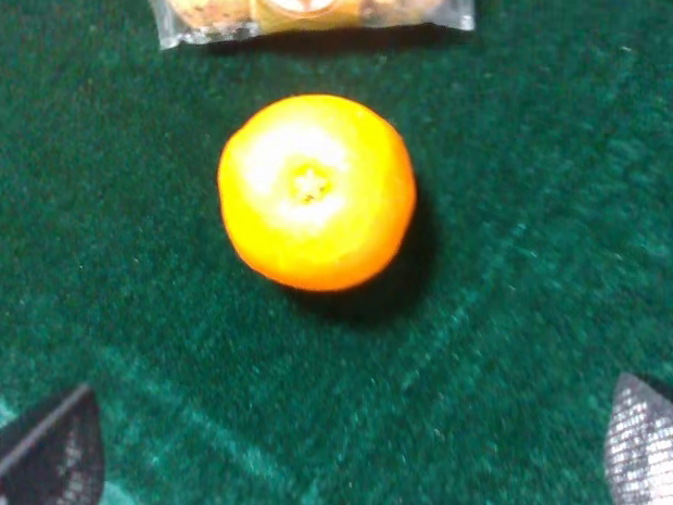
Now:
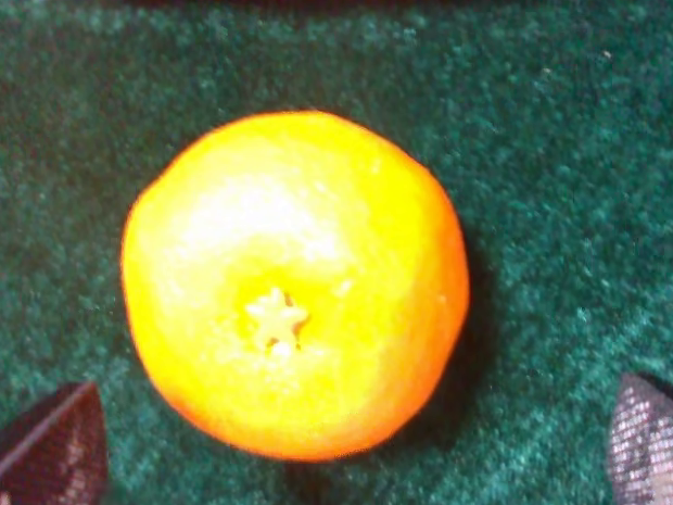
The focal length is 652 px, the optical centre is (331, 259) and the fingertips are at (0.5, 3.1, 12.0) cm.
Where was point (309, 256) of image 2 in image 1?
[328, 152]
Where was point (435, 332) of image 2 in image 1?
[396, 200]
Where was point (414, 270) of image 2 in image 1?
[383, 160]
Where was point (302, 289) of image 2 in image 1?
[325, 169]
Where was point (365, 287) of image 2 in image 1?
[358, 166]
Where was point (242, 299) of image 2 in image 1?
[292, 176]
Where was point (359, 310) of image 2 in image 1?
[355, 178]
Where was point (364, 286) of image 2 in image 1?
[357, 165]
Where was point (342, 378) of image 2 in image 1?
[346, 215]
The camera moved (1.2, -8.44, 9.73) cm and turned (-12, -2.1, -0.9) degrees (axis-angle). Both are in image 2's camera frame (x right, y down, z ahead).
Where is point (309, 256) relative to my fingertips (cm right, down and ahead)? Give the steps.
Match in image 1: (328, 152)
Lens distortion: small
With the camera's turn undone = (328, 152) rotated by (12, 2.1, 0.9) degrees = (355, 5)
Shift in y = 5 − 256 = -251 px
Pixels from centre = 5 − 259 = -254 px
Depth = (focal length × move down − pixels from centre × move ahead) ÷ shift = (652 × (-8.44) − (-254) × 9.73) ÷ (-251) = (-5502.88 − (-2471.42)) ÷ (-251) = -3031.46 ÷ (-251) = 12.1 cm
Right of the camera = (x − centre x) × depth ÷ focal length = (309 − 331) × 12.1 ÷ 652 = -0.4 cm
Down from the camera = (y − centre y) × depth ÷ focal length = (256 − 259) × 12.1 ÷ 652 = -0.1 cm
From the fingertips = (right, down, depth) − fingertips = (-0.4, -0.1, 12.1) − (0.5, 3.1, 12.0) = (-0.9, -3.2, 0.1) cm
If I closed now, would that point be between the fingertips? no
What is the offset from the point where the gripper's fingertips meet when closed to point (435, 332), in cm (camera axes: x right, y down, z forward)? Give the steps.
Match in image 1: (396, 200)
Lens distortion: small
With the camera's turn undone = (396, 200) rotated by (12, 2.1, 0.9) degrees = (426, 58)
Shift in y = 58 − 332 = -274 px
Pixels from centre = 58 − 259 = -201 px
Depth = (focal length × move down − pixels from centre × move ahead) ÷ shift = (652 × (-8.44) − (-201) × 9.73) ÷ (-274) = (-5502.88 − (-1955.73)) ÷ (-274) = -3547.15 ÷ (-274) = 12.9 cm
Right of the camera = (x − centre x) × depth ÷ focal length = (435 − 331) × 12.9 ÷ 652 = 2.1 cm
Down from the camera = (y − centre y) × depth ÷ focal length = (332 − 259) × 12.9 ÷ 652 = 1.4 cm
From the fingertips = (right, down, depth) − fingertips = (2.1, 1.4, 12.9) − (0.5, 3.1, 12.0) = (1.6, -1.7, 0.9) cm
If I closed now, would that point be between the fingertips? maybe
